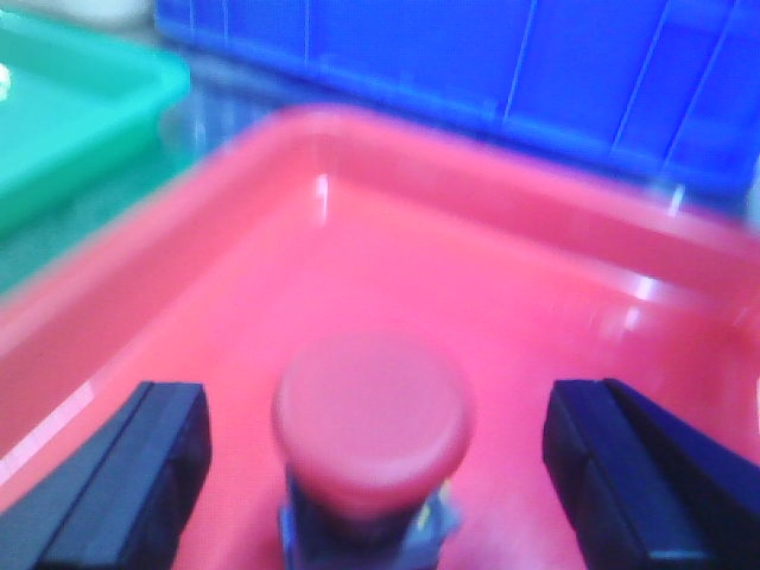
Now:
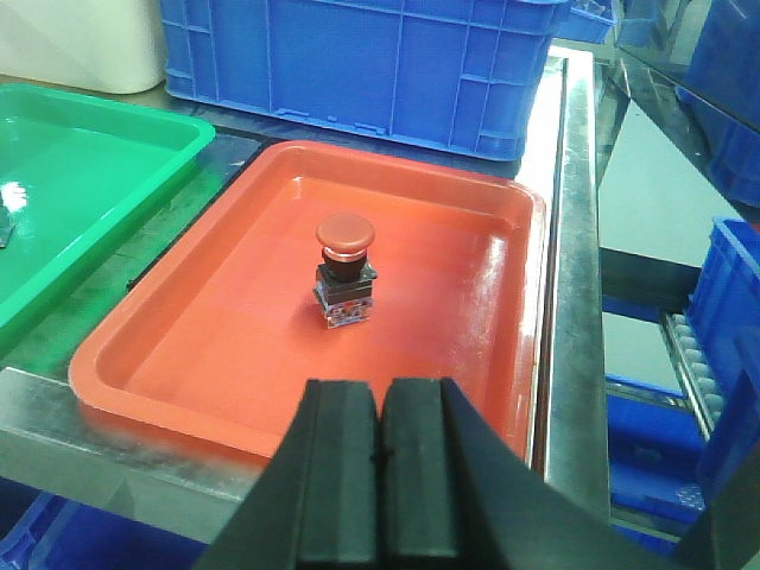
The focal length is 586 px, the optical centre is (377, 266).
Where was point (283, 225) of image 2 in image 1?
[271, 280]
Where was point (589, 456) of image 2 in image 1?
out of view
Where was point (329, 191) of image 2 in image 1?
[380, 215]
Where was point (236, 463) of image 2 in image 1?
out of view
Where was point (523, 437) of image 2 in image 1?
out of view
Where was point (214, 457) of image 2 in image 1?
out of view
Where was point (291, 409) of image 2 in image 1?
out of view
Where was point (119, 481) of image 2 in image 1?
out of view
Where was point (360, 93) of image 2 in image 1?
[460, 37]
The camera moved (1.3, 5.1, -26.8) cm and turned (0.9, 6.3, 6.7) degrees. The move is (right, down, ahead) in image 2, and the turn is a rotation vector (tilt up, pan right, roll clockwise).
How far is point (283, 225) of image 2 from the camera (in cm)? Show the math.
Match in image 1: (271, 280)
Lens distortion: small
With the camera's turn undone = (271, 280) rotated by (-0.9, -6.3, -6.7) degrees = (206, 306)
Disparity in y = 306 - 225 = 81 px
Pixels from centre = 306 - 266 = 40 px
Depth = (focal length * move down - pixels from centre * move ahead) / disparity = (586 * 5.1 - 40 * (-26.8)) / 81 = (2988.6 - (-1072)) / 81 = 4060.6 / 81 = 50.1 cm
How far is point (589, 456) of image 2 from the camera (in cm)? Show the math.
Match in image 1: out of view, so can't triangulate
Depth by eye: about 32.4 cm
